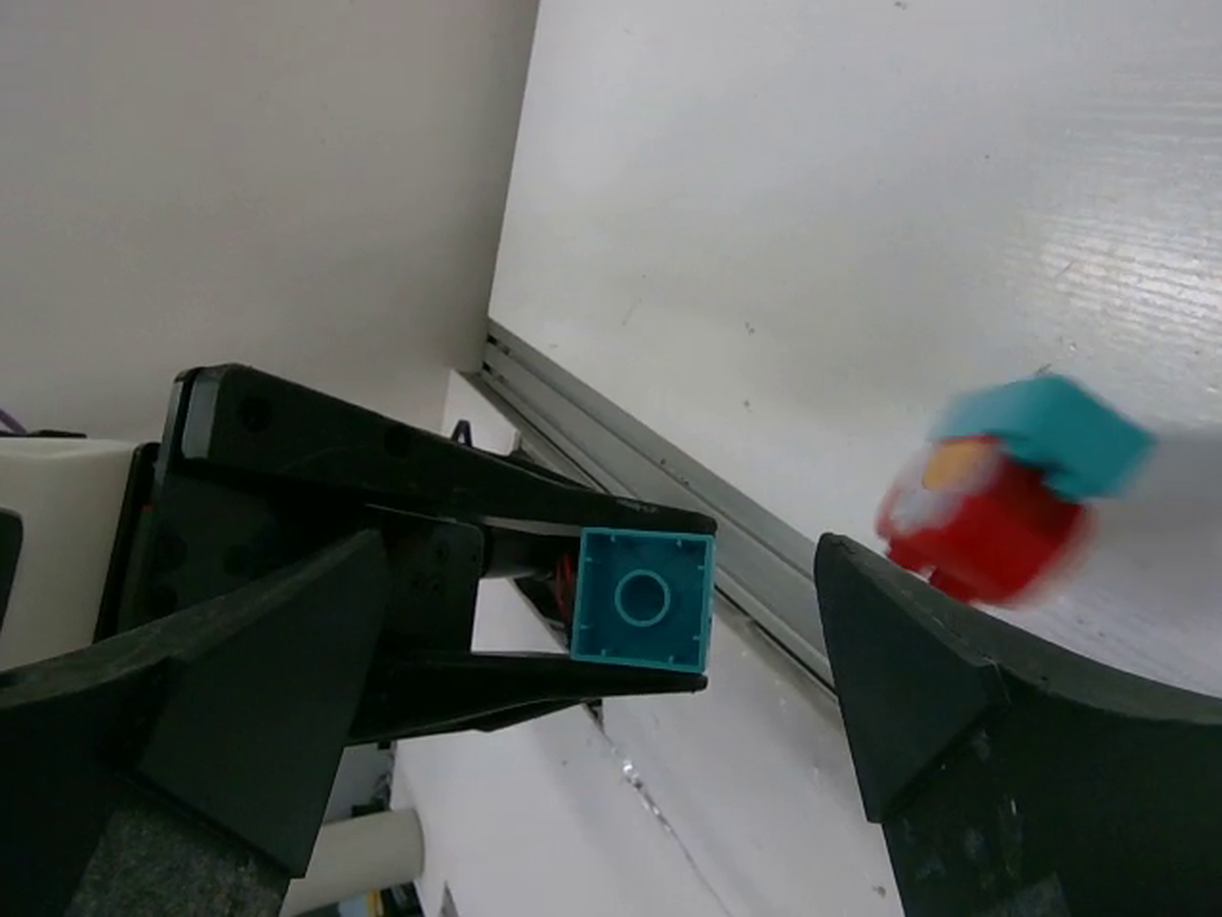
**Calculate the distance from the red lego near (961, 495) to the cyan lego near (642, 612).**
approx 141 millimetres

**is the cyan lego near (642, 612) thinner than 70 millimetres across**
Yes

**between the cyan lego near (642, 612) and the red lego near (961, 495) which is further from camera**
The red lego sits farther back.

